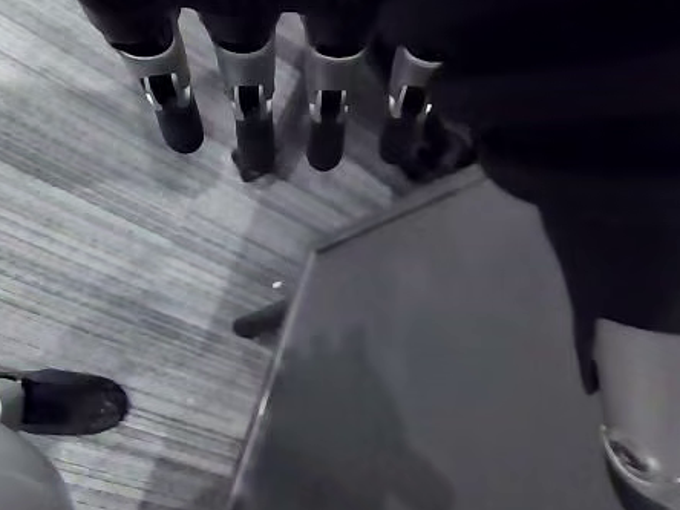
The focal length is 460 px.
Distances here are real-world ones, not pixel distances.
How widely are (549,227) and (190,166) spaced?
0.644m

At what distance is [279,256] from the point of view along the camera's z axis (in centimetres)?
69.4

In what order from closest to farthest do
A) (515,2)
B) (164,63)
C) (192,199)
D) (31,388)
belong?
(515,2)
(164,63)
(31,388)
(192,199)

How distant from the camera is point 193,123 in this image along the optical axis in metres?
0.155

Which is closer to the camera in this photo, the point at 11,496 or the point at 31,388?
the point at 11,496

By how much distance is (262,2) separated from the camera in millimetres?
78

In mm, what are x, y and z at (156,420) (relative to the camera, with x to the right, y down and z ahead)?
(-228, 205, 594)

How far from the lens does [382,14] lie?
62 millimetres

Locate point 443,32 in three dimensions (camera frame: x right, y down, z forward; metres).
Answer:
(0.013, -0.027, 0.055)

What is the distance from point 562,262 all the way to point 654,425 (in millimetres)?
25

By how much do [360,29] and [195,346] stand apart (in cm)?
58.8

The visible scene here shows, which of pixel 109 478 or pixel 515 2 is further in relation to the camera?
pixel 109 478

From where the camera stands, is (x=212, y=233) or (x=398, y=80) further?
(x=212, y=233)

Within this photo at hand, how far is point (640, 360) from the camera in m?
0.062

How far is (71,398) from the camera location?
526mm

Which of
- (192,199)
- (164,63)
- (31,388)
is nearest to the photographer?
(164,63)

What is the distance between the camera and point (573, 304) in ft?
0.228

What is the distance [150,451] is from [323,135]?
1.792ft

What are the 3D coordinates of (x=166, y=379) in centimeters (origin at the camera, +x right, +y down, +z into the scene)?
(-22.2, 15.7, 60.4)

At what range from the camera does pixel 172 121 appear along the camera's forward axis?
15.0 centimetres

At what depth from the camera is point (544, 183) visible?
0.056 metres

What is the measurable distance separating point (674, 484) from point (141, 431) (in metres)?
0.621

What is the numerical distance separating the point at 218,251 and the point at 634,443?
2.038 feet
